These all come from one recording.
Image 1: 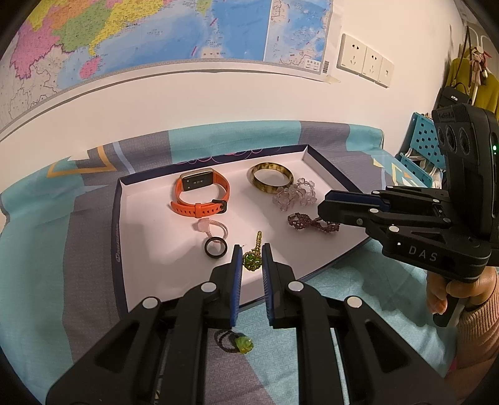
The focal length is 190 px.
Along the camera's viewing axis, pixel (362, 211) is 0.130 metres out.
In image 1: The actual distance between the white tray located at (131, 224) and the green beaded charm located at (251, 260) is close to 0.151 metres.
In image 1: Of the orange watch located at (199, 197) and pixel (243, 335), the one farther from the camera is the orange watch located at (199, 197).
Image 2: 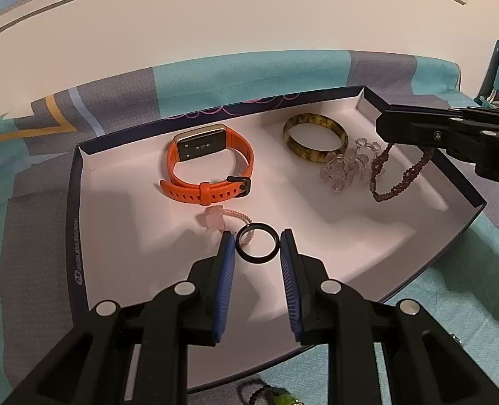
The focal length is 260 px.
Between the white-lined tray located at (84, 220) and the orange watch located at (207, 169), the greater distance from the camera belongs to the orange watch.
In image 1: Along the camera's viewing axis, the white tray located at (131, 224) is 0.188 metres out.
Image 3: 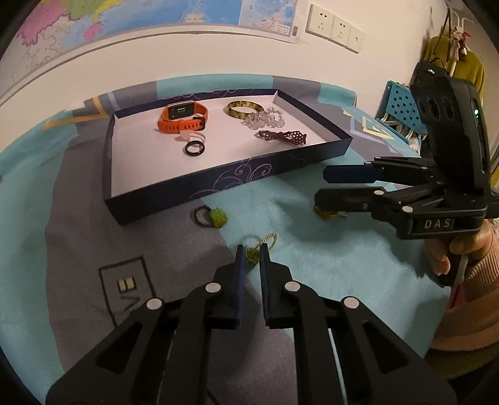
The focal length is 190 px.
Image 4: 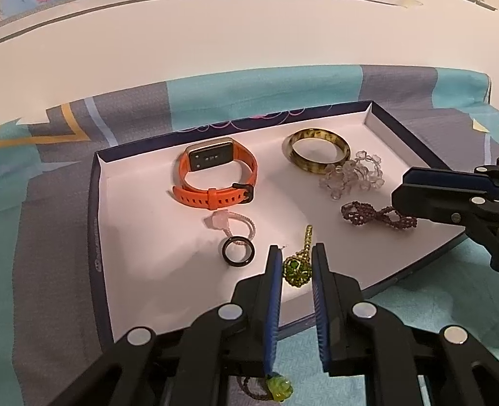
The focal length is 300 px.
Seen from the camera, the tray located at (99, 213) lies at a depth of 0.210 metres.
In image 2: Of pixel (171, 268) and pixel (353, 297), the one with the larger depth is pixel (171, 268).
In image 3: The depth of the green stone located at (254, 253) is 0.138 metres.
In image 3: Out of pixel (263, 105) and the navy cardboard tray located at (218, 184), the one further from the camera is pixel (263, 105).
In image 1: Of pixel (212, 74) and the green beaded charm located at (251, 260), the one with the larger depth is pixel (212, 74).
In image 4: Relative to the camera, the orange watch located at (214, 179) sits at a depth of 0.257 metres.
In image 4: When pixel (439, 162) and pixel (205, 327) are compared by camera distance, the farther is pixel (439, 162).
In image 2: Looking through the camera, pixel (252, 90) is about 0.281 metres away.
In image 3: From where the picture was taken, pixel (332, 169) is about 0.176 metres away.
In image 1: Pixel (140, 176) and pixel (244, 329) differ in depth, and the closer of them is pixel (244, 329).
